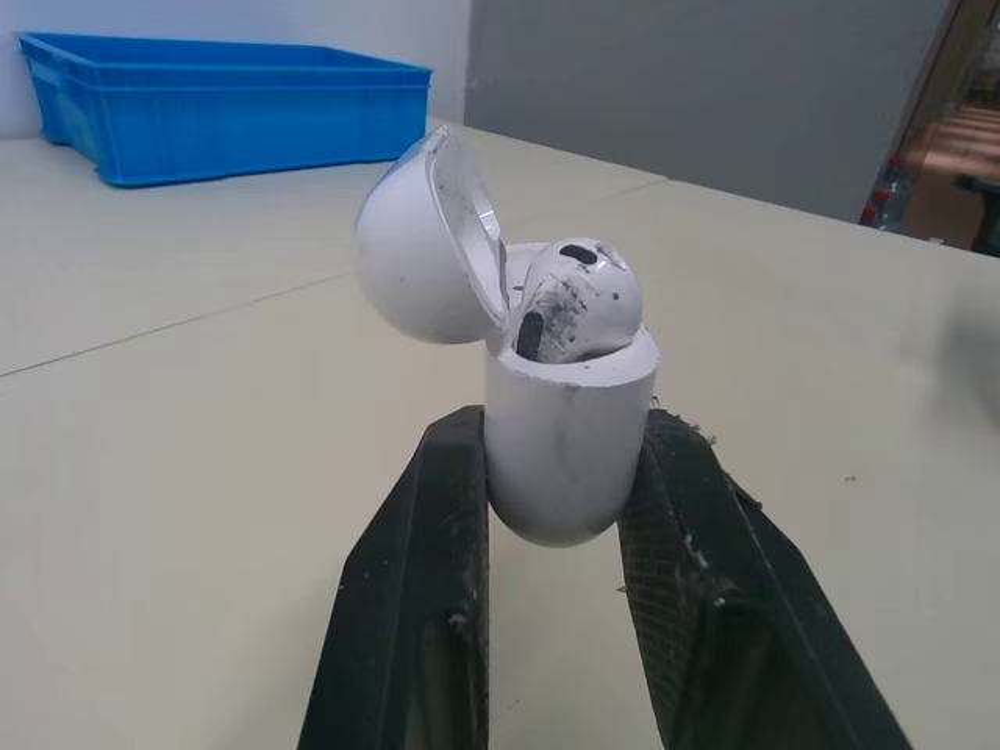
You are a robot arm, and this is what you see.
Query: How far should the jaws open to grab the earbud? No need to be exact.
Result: It's about 13 mm across.
